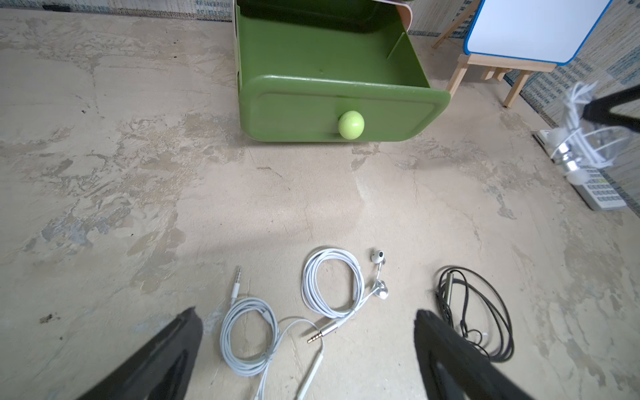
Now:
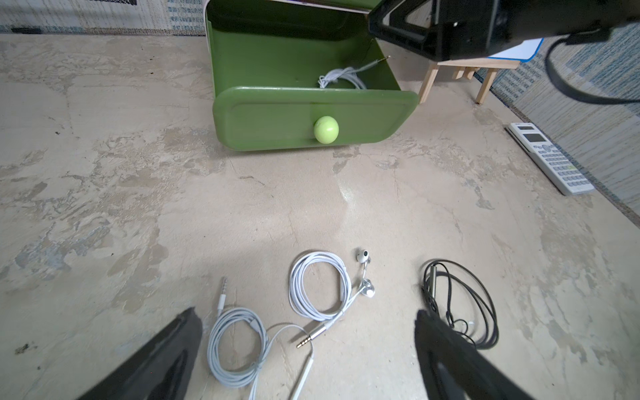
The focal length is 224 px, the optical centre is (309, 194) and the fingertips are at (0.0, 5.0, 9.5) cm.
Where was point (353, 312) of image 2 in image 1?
[365, 313]
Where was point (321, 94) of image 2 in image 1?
[350, 87]
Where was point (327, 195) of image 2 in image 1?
[344, 191]
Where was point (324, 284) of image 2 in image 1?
[337, 282]
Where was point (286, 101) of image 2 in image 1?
[313, 92]
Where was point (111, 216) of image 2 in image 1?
[132, 197]
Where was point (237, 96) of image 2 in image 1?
[265, 85]
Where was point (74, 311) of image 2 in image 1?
[94, 286]
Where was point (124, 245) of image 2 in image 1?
[143, 227]
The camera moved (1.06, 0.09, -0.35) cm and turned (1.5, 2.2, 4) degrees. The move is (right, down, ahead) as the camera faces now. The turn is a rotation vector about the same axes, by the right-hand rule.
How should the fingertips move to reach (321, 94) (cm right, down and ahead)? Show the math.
Match in image 1: (350, 87)
Lens distortion: small
With the camera's turn undone = (350, 87) rotated by (-1.5, -2.2, -4) degrees = (334, 92)
Shift in x = 334 - 321 = 13 px
Pixels from centre = 334 - 309 = 25 px
Depth = (focal length * move right - pixels from centre * move ahead) / shift = (224 * 1.06 - 25 * (-0.35)) / 13 = (237.44 - (-8.75)) / 13 = 246.19 / 13 = 18.9 cm
Right of the camera: about 1.1 cm
Down from the camera: about -8.0 cm
Offset = (right, down, depth) - fingertips = (1.1, -8.0, 18.9) - (0.0, 5.0, 9.5) = (1.1, -13.0, 9.4) cm
Would the fingertips close on that exact spot? no
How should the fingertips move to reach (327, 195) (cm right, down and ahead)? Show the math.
Match in image 1: (344, 191)
Lens distortion: small
With the camera's turn undone = (344, 191) rotated by (-1.5, -2.2, -4) degrees = (335, 195)
Shift in x = 335 - 327 = 8 px, too small to triangulate
Depth: about 29.5 cm
Right of the camera = (x - centre x) * depth / focal length = (327 - 309) * 29.5 / 224 = 2.4 cm
Down from the camera = (y - centre y) * depth / focal length = (195 - 194) * 29.5 / 224 = 0.1 cm
Offset = (right, down, depth) - fingertips = (2.4, 0.1, 29.5) - (0.0, 5.0, 9.5) = (2.4, -4.9, 20.0) cm
Would the fingertips close on that exact spot? no
